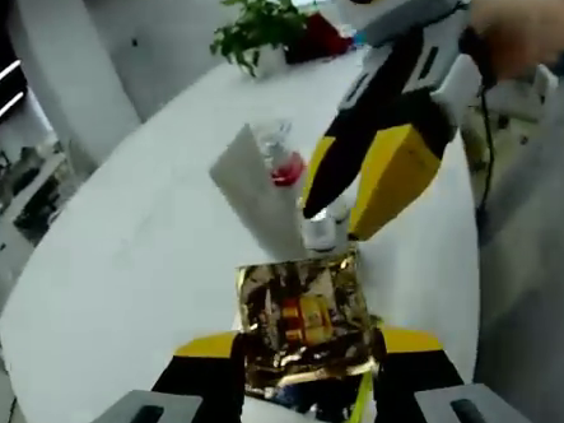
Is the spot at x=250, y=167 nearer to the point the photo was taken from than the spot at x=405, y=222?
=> Yes.
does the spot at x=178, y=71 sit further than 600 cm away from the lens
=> No.
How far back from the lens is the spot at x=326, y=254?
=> Roughly 23.5 cm.
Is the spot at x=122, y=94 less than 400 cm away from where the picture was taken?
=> Yes.
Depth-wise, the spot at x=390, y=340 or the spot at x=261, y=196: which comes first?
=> The spot at x=390, y=340.
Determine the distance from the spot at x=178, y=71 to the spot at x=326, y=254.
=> Roughly 322.2 cm.
